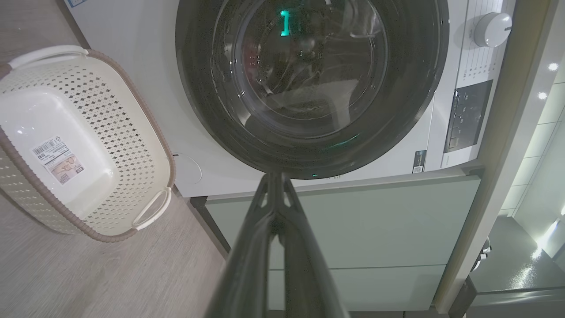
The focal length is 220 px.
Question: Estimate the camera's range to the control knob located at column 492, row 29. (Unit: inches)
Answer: ~13.9 inches

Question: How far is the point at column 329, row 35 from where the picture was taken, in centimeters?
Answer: ~41.0 centimeters

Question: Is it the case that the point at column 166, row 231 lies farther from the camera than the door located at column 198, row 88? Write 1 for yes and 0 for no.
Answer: 1

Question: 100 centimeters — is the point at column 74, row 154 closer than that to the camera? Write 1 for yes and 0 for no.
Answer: 1

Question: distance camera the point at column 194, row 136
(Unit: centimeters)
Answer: ~55.0 centimeters

